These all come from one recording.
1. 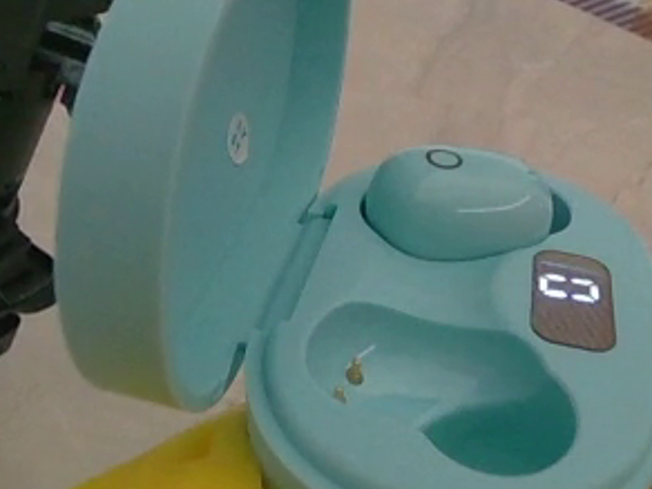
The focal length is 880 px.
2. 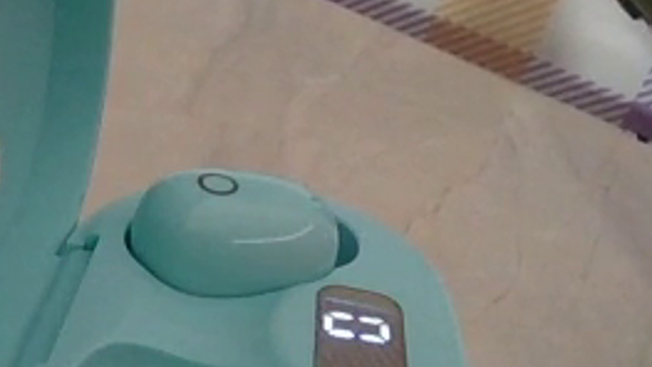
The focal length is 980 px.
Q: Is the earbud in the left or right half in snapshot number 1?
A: right
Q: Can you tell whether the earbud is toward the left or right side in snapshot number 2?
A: left
